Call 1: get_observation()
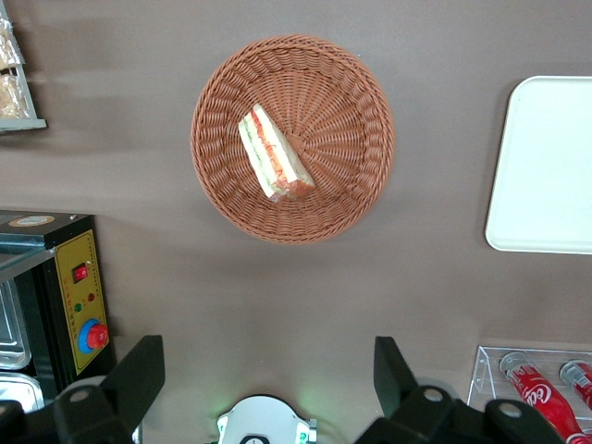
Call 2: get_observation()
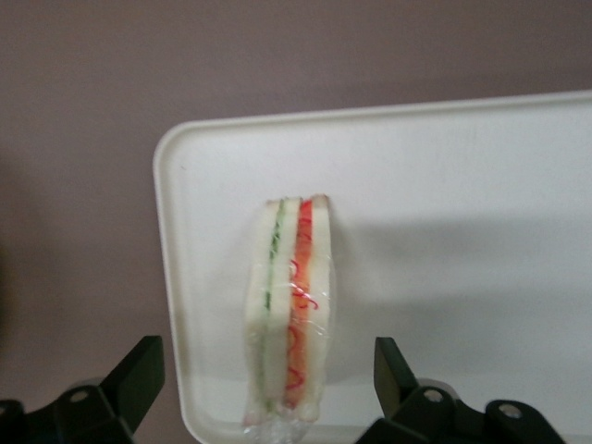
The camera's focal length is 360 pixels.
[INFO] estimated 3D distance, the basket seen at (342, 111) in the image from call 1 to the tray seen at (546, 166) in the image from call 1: 32.4 centimeters
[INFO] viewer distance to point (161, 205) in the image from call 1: 61.3 centimeters
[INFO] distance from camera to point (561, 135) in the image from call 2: 23.9 centimeters
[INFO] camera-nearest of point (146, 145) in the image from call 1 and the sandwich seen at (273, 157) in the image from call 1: the sandwich seen at (273, 157) in the image from call 1
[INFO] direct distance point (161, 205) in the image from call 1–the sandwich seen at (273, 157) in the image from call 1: 25.0 centimeters
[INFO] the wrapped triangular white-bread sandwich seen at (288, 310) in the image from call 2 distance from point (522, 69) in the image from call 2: 21.9 centimeters
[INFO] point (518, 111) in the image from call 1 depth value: 52.5 centimeters
